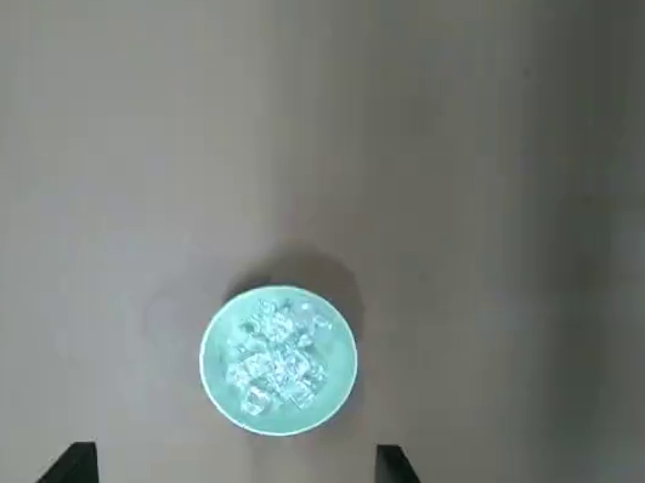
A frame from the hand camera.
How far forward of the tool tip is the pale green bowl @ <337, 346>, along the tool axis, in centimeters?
About 26.5 cm.
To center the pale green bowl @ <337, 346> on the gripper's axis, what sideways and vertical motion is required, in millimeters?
68 mm right and 26 mm down.
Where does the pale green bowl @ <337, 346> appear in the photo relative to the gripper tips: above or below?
Above.
